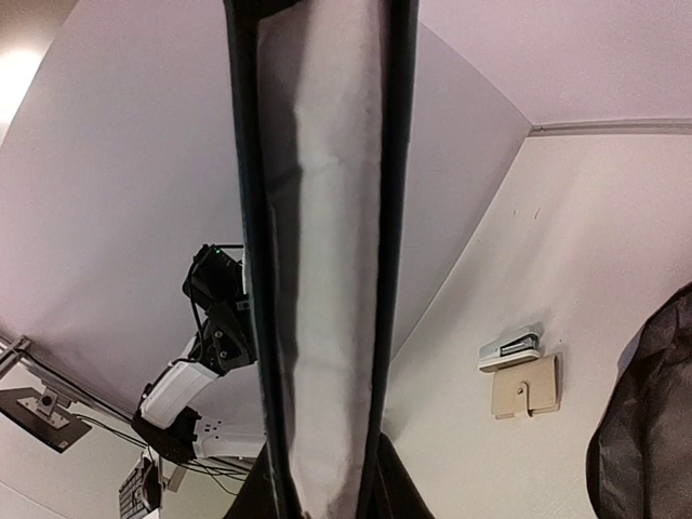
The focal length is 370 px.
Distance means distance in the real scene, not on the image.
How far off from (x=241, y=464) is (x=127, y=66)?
0.903 metres

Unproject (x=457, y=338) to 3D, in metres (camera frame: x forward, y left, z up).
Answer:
(0.647, -0.218, -0.144)

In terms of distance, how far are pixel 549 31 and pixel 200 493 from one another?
5.781ft

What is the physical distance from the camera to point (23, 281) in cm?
58.3

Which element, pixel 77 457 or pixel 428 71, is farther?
pixel 77 457

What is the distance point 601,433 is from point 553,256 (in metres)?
0.327

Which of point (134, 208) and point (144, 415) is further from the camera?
point (134, 208)

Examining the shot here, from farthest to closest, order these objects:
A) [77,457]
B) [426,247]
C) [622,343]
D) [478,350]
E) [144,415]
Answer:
[77,457] → [426,247] → [478,350] → [144,415] → [622,343]

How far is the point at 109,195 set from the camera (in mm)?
599

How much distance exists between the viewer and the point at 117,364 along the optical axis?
672mm

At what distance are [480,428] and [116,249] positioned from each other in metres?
0.704

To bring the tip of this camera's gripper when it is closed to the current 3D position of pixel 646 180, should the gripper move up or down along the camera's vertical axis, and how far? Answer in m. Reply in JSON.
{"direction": "up", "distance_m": 0.172}

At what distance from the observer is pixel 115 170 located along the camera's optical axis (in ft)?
1.942

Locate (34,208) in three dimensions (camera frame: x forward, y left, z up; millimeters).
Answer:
(561, 600, 103)

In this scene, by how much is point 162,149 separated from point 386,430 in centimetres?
68.2

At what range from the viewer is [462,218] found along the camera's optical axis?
0.779 meters

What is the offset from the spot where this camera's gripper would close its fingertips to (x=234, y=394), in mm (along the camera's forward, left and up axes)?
(644, 224, -233)

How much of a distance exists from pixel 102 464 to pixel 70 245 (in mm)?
1039

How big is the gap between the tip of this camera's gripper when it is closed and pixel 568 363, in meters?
0.456

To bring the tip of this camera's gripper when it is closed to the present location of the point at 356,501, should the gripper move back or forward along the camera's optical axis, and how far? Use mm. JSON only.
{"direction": "back", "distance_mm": 30}

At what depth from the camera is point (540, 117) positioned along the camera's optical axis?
2.367 feet

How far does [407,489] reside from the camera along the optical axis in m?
0.068

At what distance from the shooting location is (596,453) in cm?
27.1

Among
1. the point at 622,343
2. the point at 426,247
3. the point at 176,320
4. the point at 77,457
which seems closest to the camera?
the point at 622,343

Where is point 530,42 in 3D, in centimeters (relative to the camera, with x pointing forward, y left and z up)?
(51.8, -33.7, 38.2)

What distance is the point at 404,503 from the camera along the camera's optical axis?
0.208ft

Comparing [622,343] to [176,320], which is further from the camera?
[176,320]
